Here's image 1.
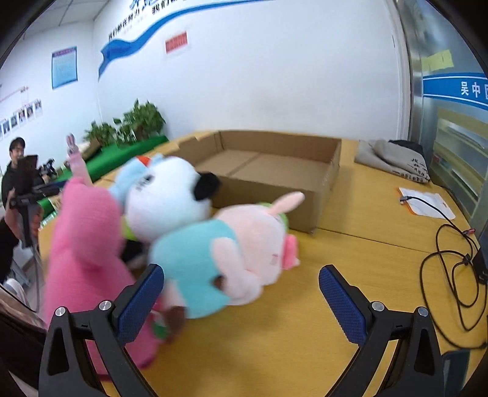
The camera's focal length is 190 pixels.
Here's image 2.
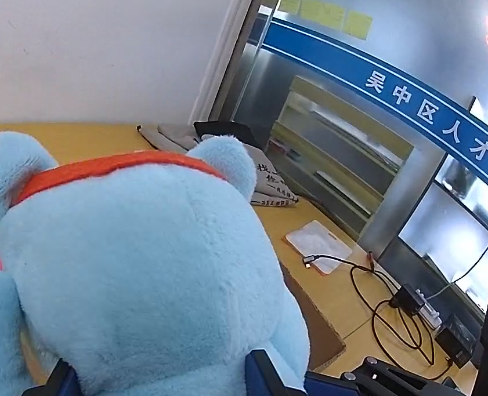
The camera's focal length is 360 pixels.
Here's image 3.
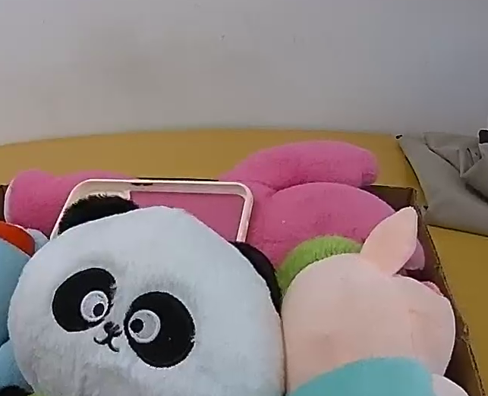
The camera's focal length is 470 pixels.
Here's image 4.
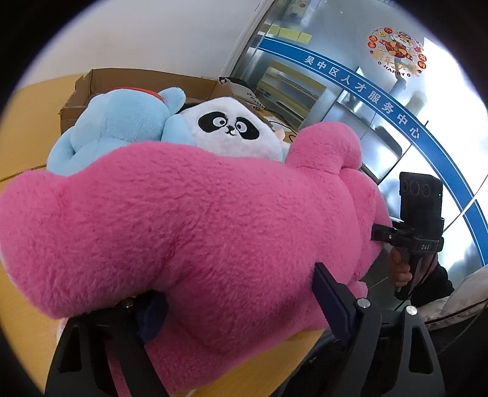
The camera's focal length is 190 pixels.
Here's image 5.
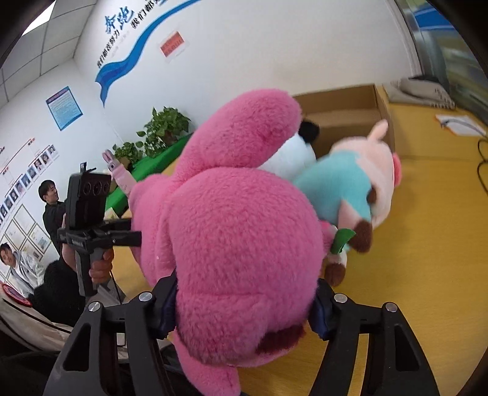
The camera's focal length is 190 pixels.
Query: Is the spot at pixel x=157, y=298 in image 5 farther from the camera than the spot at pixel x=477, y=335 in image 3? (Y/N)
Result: N
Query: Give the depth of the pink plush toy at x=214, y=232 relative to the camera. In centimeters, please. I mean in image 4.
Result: approx. 8.9 centimetres
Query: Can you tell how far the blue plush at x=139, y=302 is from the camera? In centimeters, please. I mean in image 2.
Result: approx. 9.2 centimetres
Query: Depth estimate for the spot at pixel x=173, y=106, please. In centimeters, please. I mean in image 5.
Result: approx. 135.2 centimetres
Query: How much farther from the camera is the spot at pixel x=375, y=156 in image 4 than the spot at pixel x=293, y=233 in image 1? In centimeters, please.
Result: 33.6 centimetres
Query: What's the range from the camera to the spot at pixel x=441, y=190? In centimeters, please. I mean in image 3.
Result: approx. 58.7 centimetres
